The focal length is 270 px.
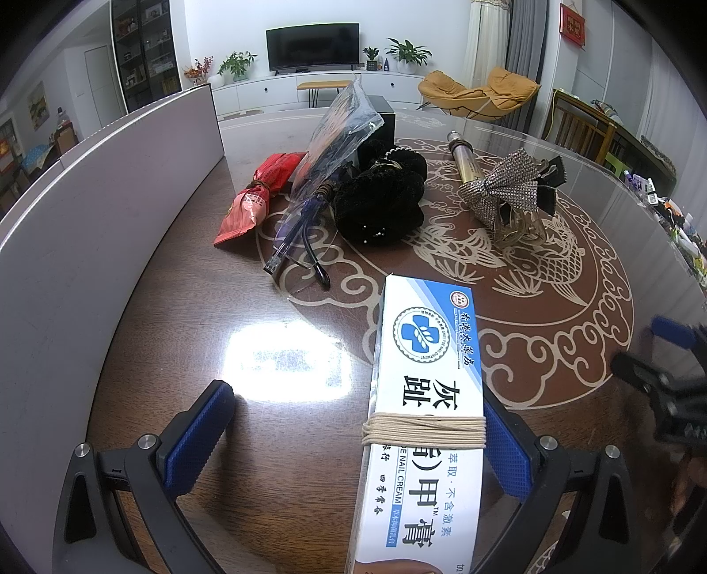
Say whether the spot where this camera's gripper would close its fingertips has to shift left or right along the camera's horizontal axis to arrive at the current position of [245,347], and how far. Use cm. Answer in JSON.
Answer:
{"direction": "left", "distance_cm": 4.9}

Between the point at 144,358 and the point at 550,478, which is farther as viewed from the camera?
the point at 144,358

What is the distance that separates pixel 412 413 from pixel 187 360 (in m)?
0.109

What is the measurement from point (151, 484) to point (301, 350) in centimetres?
8.9

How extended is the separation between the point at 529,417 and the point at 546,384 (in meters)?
0.023

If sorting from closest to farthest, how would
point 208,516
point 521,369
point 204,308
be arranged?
point 208,516
point 521,369
point 204,308

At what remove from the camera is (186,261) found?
161mm

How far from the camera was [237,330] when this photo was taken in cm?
13.0

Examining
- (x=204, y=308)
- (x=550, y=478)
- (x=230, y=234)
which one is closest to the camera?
(x=550, y=478)

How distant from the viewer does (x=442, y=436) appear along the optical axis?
0.255ft

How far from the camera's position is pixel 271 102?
186.6cm

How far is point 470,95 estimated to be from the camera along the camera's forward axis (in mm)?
1215

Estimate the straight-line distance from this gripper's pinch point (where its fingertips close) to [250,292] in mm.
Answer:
69

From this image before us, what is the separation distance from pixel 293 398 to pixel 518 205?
0.541 ft

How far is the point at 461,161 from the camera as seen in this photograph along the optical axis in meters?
0.227

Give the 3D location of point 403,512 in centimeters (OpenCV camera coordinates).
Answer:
(1.7, 6.2, 6.3)

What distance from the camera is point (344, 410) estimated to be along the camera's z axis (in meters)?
0.108

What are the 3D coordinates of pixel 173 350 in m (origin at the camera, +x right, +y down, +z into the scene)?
(-0.092, 0.024, 0.122)

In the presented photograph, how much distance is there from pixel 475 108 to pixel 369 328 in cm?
189.6

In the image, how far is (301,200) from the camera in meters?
0.174

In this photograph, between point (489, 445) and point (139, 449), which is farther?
point (489, 445)

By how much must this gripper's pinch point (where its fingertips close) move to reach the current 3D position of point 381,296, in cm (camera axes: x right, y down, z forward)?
(1.8, -3.9, 1.1)

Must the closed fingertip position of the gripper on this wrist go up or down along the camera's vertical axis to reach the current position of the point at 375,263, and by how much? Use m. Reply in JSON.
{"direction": "up", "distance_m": 0.059}

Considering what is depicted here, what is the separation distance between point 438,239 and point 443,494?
149 mm

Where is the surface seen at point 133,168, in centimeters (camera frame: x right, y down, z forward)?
(-14.3, -9.2, 12.3)

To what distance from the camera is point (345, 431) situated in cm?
10.3

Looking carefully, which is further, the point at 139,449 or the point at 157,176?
the point at 157,176
